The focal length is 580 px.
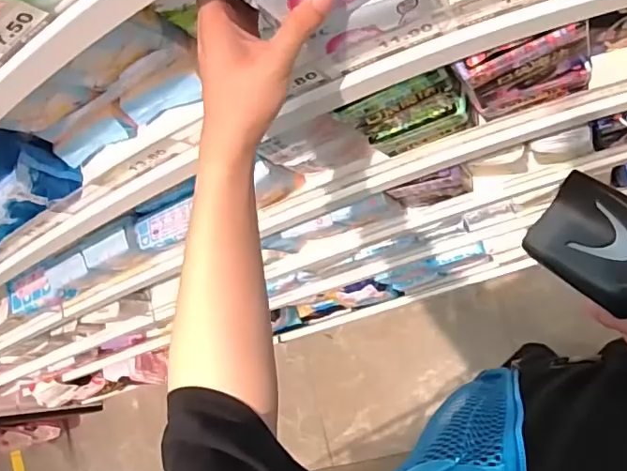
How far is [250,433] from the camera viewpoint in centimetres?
38.5

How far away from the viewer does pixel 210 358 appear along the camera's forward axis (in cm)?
39.5

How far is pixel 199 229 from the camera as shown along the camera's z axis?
15.81 inches

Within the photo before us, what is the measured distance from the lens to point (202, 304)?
40.0 cm

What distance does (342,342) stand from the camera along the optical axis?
167.4cm

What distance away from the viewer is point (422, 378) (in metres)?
1.563

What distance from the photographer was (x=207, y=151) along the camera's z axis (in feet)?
1.292

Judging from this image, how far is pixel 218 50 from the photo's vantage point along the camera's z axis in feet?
1.201

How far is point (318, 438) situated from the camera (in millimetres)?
1650
